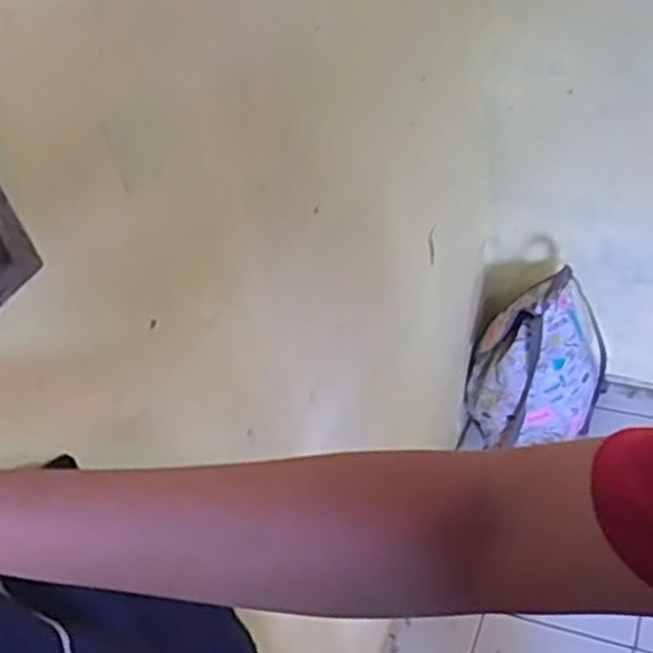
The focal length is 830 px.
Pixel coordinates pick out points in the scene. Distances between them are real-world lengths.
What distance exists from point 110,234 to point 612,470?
51.3 cm

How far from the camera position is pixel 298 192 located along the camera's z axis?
1.052 meters

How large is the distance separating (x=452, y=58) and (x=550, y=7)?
0.672ft

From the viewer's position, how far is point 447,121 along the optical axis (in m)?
1.631

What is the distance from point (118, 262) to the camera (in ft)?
2.427

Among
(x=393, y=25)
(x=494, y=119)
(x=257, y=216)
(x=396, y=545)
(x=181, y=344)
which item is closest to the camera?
(x=396, y=545)

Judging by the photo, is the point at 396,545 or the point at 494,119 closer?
the point at 396,545

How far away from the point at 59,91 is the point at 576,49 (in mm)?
1197

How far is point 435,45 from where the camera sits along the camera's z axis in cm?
151.1

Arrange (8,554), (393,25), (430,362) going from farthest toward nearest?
(430,362)
(393,25)
(8,554)

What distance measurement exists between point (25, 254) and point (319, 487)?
0.283m

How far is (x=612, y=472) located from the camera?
13.10 inches

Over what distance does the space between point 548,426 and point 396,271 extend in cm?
49.1

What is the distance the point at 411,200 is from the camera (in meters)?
1.734

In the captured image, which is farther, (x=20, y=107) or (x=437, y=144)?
(x=437, y=144)

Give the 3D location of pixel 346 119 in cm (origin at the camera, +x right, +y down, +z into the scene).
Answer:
(3.9, -38.4, 153.0)

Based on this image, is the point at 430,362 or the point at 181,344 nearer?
the point at 181,344

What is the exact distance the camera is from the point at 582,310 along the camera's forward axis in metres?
1.813

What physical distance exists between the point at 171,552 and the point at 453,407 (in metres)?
1.678

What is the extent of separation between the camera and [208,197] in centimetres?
84.6

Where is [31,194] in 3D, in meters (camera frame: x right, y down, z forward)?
(-0.224, -0.101, 0.655)

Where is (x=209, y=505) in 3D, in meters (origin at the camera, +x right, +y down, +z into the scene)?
(-0.050, 0.078, 0.365)

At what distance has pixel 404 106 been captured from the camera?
157.7cm
